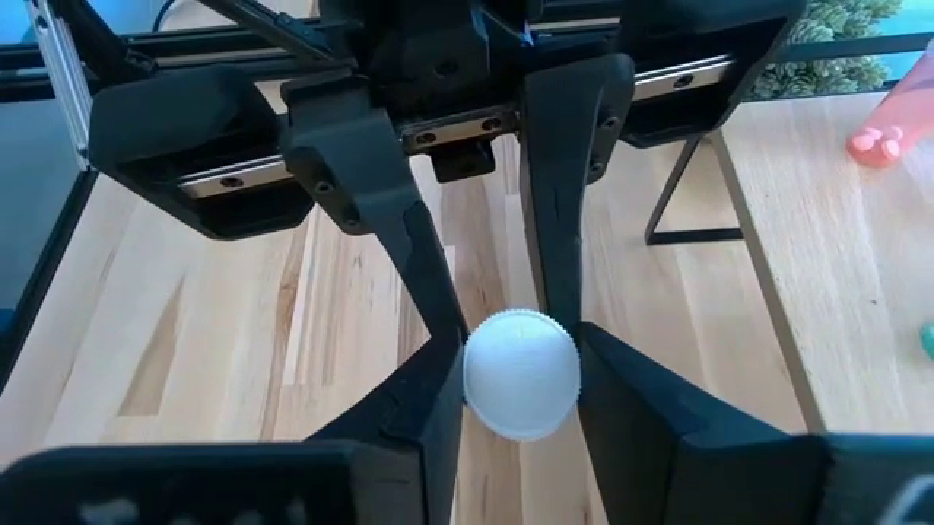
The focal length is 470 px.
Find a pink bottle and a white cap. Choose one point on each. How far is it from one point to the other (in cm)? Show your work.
Pink bottle: at (899, 123), depth ≈ 21.6 cm
White cap: at (520, 350), depth ≈ 9.9 cm
Offset in the image plane ≈ 20.4 cm
Depth offset = 21.6 − 9.9 = 11.7 cm
Straight-line distance = √(offset in the image plane² + depth offset²) = √(20.4² + 11.7²) = 23.5 cm
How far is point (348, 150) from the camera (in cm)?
12.0
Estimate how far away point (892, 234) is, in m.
0.215
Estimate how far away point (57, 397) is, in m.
0.365
